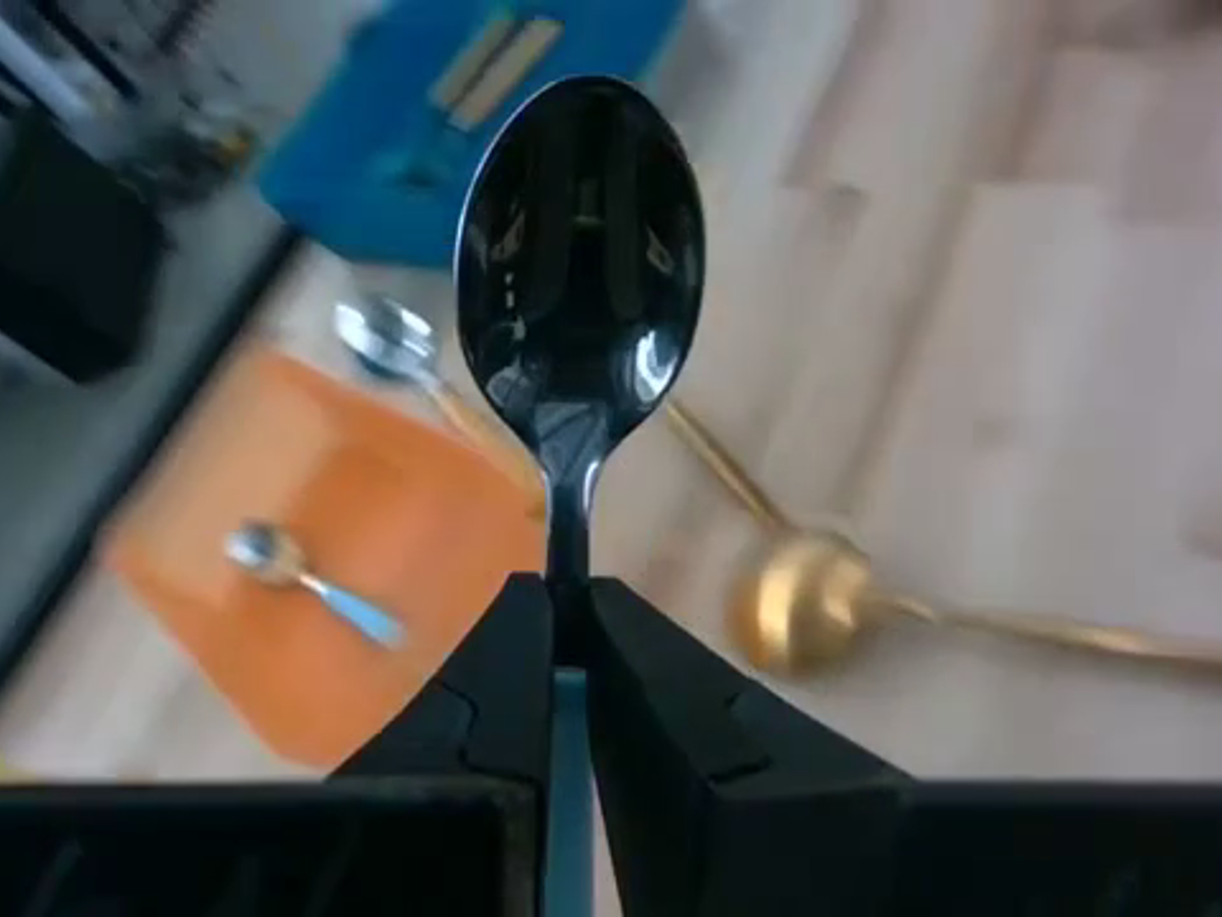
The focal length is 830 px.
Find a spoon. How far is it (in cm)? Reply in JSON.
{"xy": [579, 233], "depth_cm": 10.1}
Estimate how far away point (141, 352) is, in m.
2.481
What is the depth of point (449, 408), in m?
0.407
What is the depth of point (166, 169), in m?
3.045
